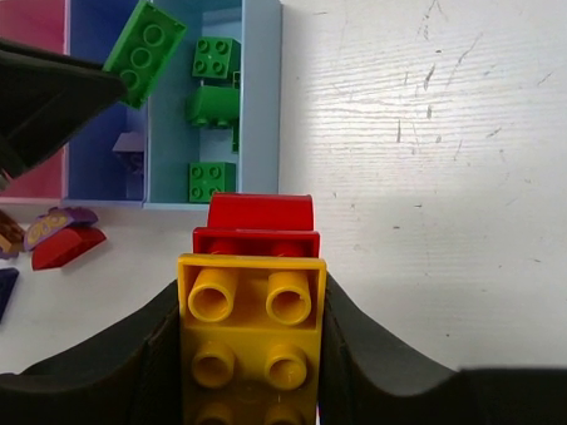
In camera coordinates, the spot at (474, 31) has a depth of 34 centimetres.
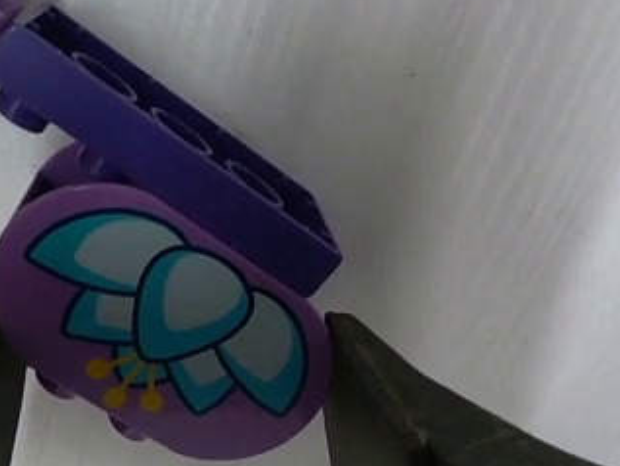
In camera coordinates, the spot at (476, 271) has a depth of 17 centimetres.
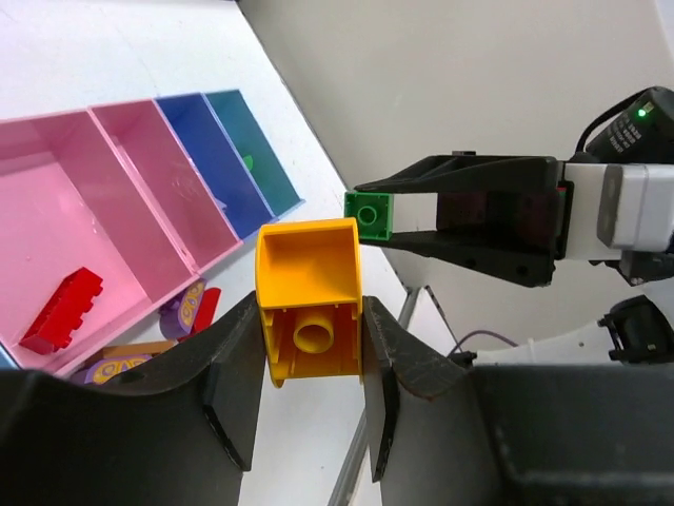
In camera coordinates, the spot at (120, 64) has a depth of 48 centimetres.
